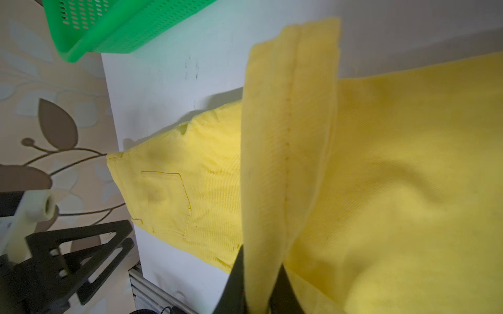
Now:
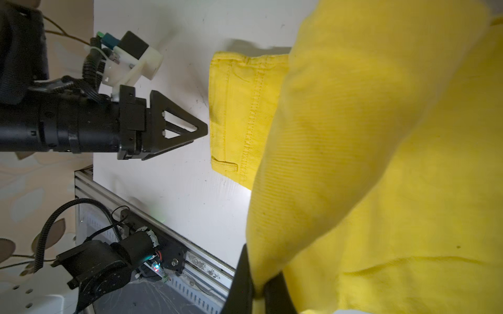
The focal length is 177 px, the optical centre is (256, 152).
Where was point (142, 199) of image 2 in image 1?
[186, 294]
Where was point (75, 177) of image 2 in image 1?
[130, 275]
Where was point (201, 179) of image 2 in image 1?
hidden
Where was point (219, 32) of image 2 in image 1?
hidden
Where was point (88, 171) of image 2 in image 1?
[139, 266]
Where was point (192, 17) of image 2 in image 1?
[182, 107]
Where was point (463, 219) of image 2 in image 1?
out of view
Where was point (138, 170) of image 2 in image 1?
[176, 264]
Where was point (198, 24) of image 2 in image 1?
[189, 112]
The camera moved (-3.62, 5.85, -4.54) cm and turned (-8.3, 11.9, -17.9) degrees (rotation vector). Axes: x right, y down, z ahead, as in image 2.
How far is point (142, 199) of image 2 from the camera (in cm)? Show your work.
Match in image 1: (186, 294)
Lens distortion: small, but non-square pixels can throw off triangulation
Depth by eye ≈ 41.2 cm
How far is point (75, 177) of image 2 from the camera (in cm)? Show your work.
Match in image 1: (130, 275)
Lens distortion: small, but non-square pixels can throw off triangulation
Depth by eye ≈ 51.8 cm
